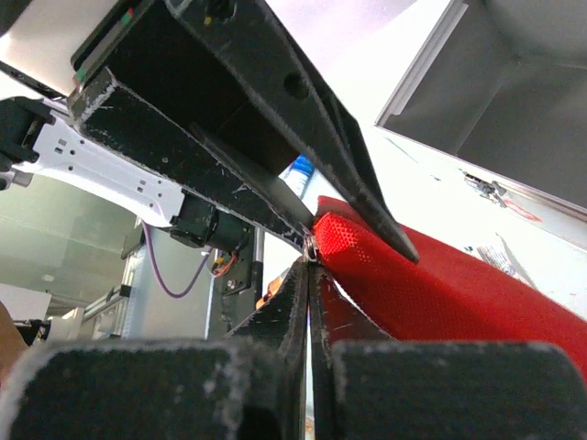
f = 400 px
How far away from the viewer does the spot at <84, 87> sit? Roughly 12.3 centimeters.
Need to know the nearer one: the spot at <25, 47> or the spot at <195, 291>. The spot at <25, 47>.
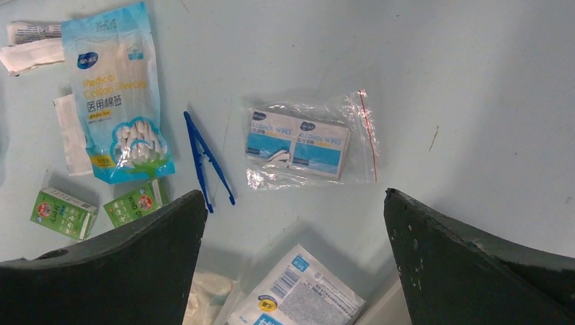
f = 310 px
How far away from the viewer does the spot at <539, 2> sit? Roughly 28.3 centimeters.
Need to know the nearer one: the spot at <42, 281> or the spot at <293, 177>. The spot at <42, 281>.
